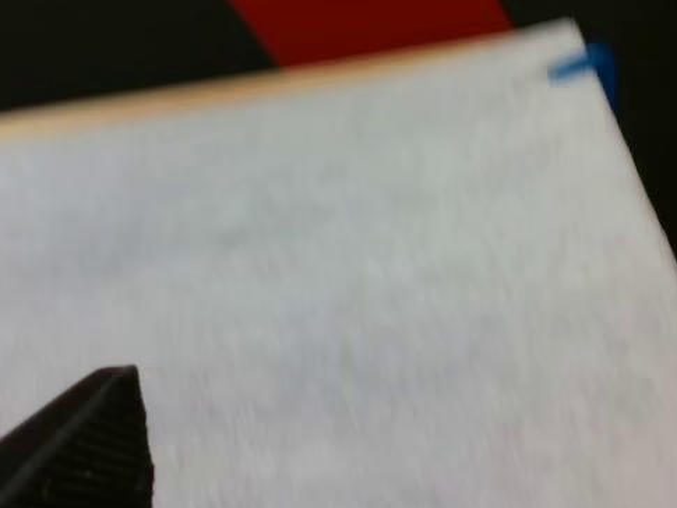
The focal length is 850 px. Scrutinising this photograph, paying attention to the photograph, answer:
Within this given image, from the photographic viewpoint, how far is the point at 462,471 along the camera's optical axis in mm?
437

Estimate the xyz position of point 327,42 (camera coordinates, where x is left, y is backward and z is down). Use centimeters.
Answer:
(1.4, -110.0, -27.5)

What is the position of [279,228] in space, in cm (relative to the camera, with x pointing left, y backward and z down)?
(4.2, -61.8, -1.9)

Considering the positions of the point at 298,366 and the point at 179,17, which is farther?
the point at 179,17

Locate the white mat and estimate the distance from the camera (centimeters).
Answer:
(342, 223), 60.7 centimeters

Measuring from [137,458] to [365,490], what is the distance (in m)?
0.349

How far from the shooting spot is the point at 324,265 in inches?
22.70

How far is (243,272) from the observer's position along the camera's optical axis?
1.930 feet

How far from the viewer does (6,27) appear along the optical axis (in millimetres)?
1079

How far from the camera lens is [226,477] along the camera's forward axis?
0.464 metres

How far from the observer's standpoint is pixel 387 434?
0.463 meters

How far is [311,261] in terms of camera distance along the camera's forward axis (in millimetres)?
583

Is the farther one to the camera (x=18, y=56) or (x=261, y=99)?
(x=18, y=56)

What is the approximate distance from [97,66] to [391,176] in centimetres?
62.0

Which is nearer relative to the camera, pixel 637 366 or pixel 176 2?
pixel 637 366

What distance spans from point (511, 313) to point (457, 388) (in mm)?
65

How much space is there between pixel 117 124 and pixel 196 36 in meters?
0.368

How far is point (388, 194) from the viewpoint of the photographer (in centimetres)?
62.3
